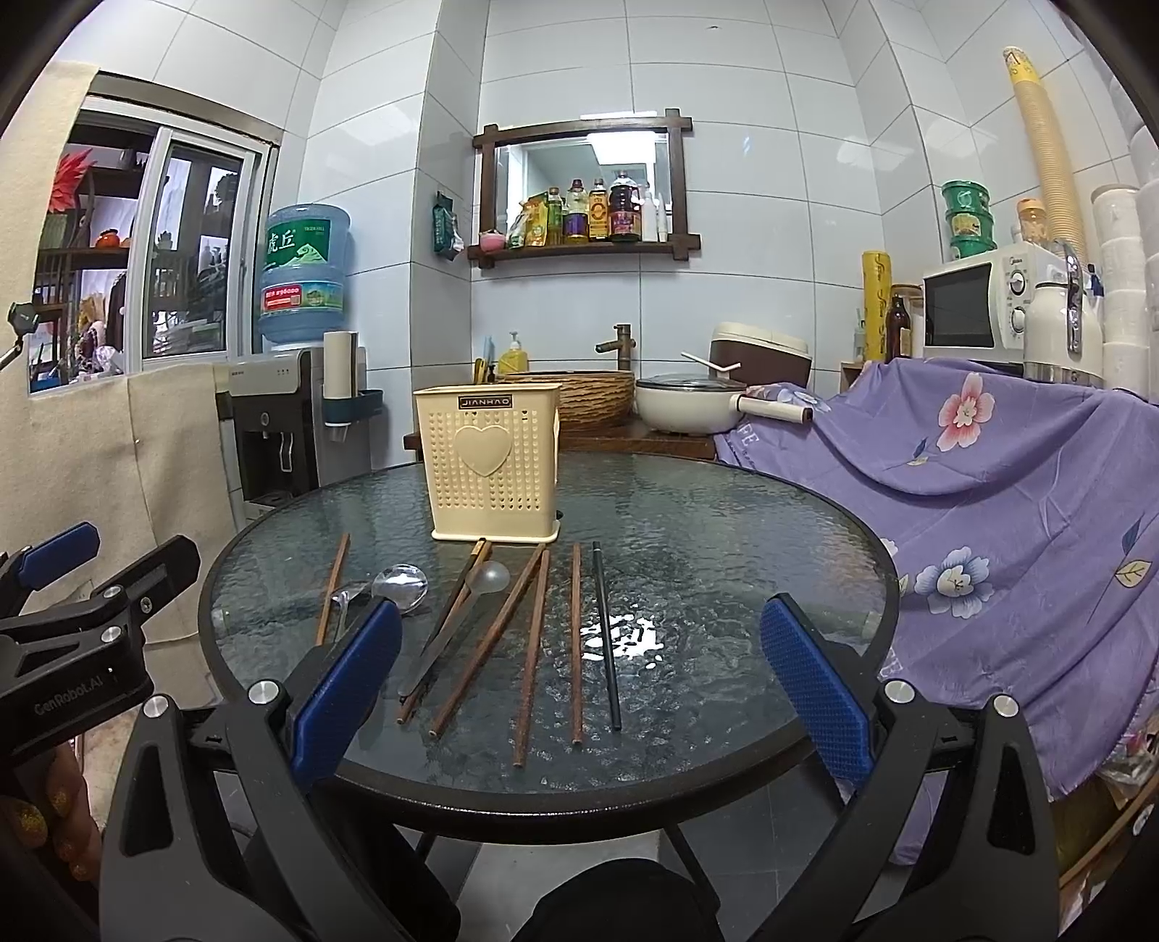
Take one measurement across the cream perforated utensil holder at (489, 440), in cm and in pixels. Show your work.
Actual size ≈ 13.5 cm
Edge pixels: (424, 463), (556, 463)
Apparent size = 556 - 424 = 132 px
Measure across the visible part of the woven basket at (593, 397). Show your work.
Actual size ≈ 13.9 cm
Edge pixels: (566, 372), (566, 428)
Apparent size = 428 - 372 = 56 px
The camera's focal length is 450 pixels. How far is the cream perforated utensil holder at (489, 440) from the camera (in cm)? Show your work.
Distance from the camera = focal length × actual size / apparent size = 450 × 13.5 / 132 = 46.0 cm
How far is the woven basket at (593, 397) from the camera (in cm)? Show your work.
Distance from the camera = focal length × actual size / apparent size = 450 × 13.9 / 56 = 111.7 cm
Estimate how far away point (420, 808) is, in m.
0.146
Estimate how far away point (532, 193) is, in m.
1.365
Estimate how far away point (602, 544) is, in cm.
44.8
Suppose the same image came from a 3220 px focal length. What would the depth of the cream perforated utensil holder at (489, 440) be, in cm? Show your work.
Distance from the camera = focal length × actual size / apparent size = 3220 × 13.5 / 132 = 329.3 cm
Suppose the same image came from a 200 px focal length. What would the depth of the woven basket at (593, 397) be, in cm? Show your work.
Distance from the camera = focal length × actual size / apparent size = 200 × 13.9 / 56 = 49.6 cm
